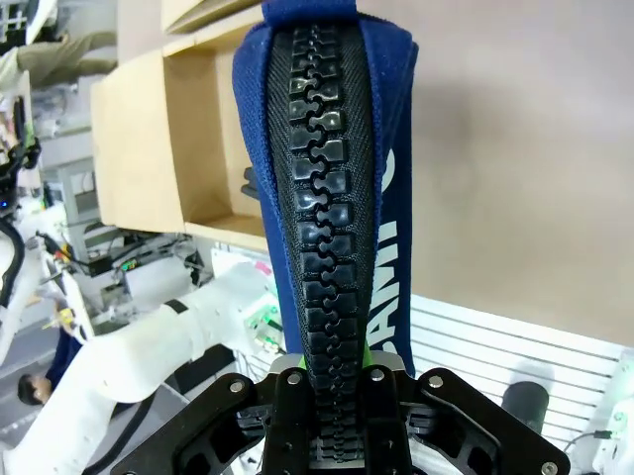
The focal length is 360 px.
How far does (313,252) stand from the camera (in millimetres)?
84

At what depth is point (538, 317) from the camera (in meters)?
0.298

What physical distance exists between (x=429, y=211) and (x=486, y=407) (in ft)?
0.877

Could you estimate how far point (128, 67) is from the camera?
410 mm

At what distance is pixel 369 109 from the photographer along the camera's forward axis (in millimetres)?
75

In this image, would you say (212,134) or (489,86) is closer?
(489,86)

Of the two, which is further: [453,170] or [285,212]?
[453,170]

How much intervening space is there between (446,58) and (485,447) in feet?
0.992

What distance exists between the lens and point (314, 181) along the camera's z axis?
3.09 inches

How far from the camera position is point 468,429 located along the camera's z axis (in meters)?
0.087

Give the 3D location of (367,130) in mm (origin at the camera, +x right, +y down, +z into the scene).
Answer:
(11, -25, 76)

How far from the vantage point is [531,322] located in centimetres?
30.4

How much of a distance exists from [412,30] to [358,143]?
0.928 feet

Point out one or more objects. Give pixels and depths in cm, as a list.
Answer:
- open box [149,139]: 42.8 cm

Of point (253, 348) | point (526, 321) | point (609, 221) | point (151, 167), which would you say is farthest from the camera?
point (253, 348)

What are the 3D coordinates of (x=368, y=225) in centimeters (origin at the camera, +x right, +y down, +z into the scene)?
(1.2, -0.5, 8.3)

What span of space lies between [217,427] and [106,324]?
2284 mm

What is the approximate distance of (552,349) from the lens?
42.3 centimetres
